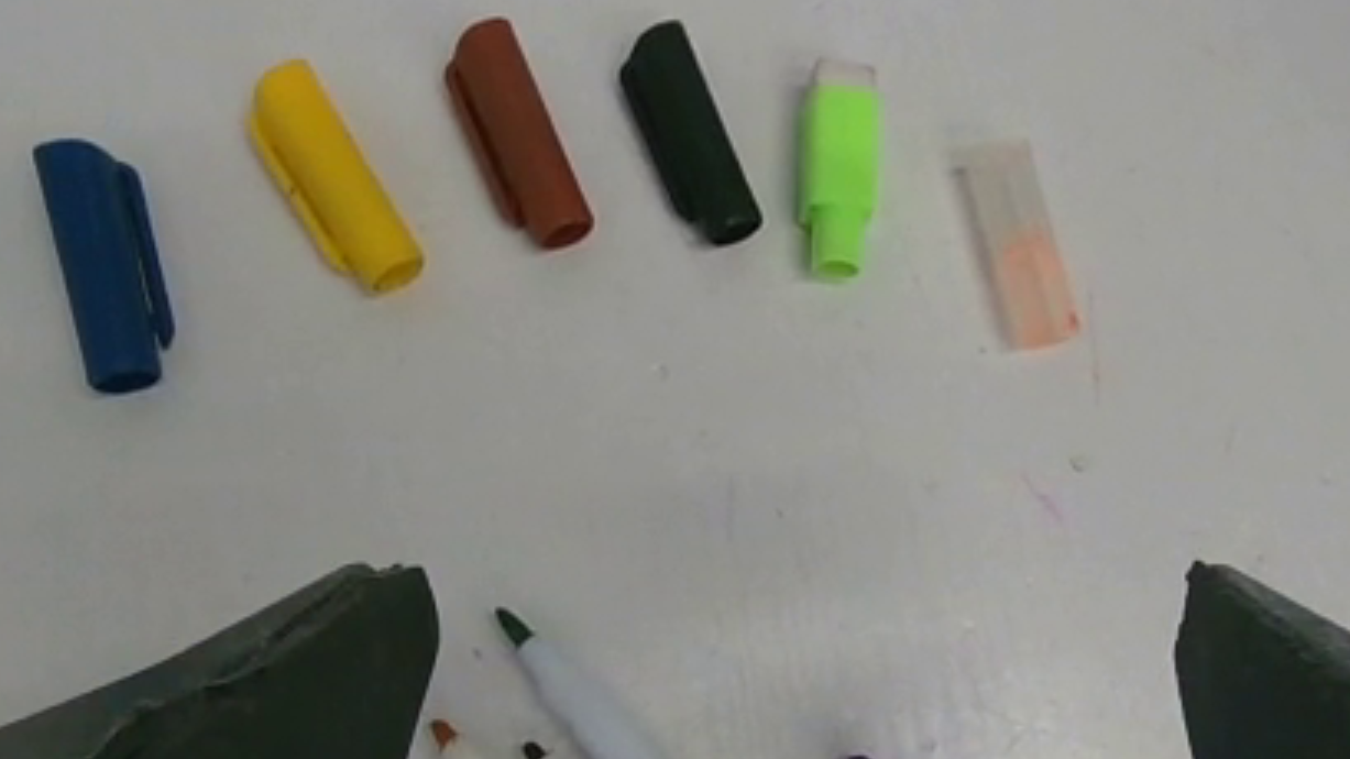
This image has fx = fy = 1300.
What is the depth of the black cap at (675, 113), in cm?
24.0
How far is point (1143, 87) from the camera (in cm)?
26.6
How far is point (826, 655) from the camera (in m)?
0.219
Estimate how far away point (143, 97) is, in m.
0.223
